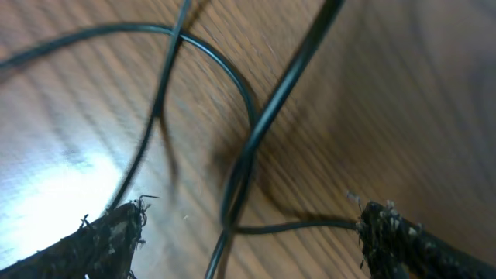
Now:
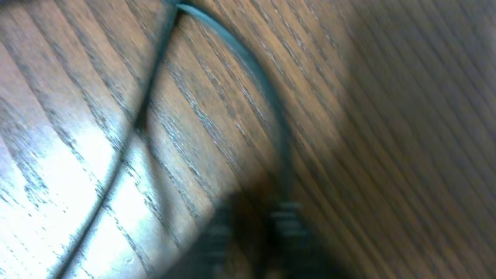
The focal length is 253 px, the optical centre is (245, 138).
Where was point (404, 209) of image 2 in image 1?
[311, 161]
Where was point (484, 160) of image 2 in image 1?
[361, 128]
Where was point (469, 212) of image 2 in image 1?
[353, 161]
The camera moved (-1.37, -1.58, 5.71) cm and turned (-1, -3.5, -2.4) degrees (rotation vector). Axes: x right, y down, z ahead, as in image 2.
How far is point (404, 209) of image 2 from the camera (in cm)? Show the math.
Match in image 1: (311, 161)
Lens distortion: small
With the camera's turn undone = (311, 161) rotated by (1, 3.5, 2.4) degrees = (327, 160)
Shift in x = 327 − 404 = -77 px
Pixels from centre = 327 − 245 = 82 px
Depth = (focal length × move right − pixels from centre × move ahead) ÷ shift = (253 × (-1.37) − 82 × 5.71) ÷ (-77) = (-346.61 − 468.22) ÷ (-77) = -814.83 ÷ (-77) = 10.6 cm
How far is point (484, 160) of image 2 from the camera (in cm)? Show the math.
Match in image 1: (361, 128)
Lens distortion: small
With the camera's turn undone = (361, 128) rotated by (1, 3.5, 2.4) degrees = (381, 129)
Shift in x = 381 − 484 = -103 px
Pixels from centre = 381 − 245 = 136 px
Depth = (focal length × move right − pixels from centre × move ahead) ÷ shift = (253 × (-1.37) − 136 × 5.71) ÷ (-103) = (-346.61 − 776.56) ÷ (-103) = -1123.17 ÷ (-103) = 10.9 cm
